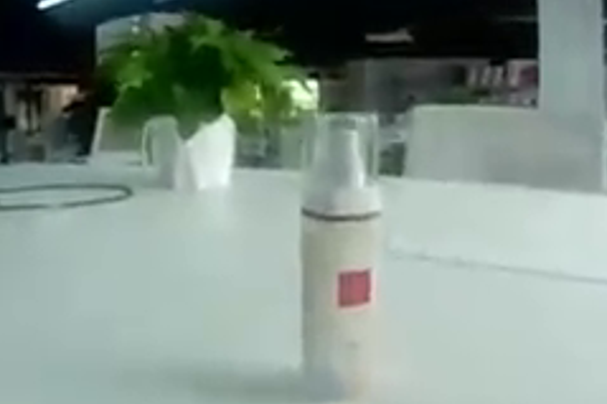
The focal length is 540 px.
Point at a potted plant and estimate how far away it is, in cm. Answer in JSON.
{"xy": [191, 82], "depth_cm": 82.2}
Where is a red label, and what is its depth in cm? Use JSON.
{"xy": [354, 285], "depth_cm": 21.8}
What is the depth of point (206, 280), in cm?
41.0
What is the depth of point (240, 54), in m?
0.839
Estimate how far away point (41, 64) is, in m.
4.501
